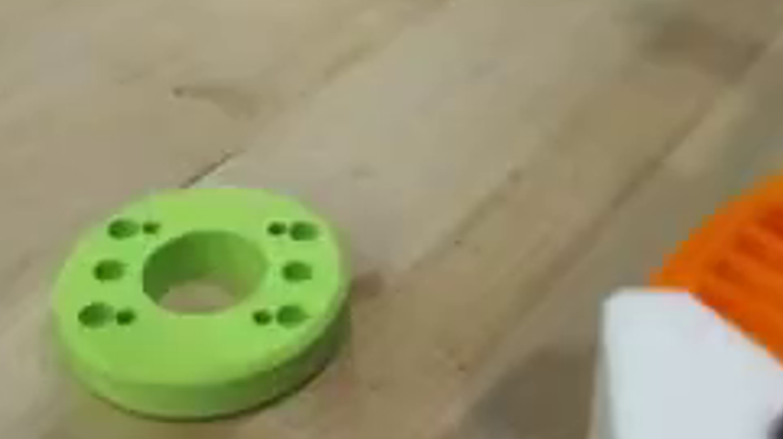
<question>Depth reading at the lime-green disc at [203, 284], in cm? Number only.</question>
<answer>39</answer>
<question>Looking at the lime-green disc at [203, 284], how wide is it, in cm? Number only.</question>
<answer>9</answer>
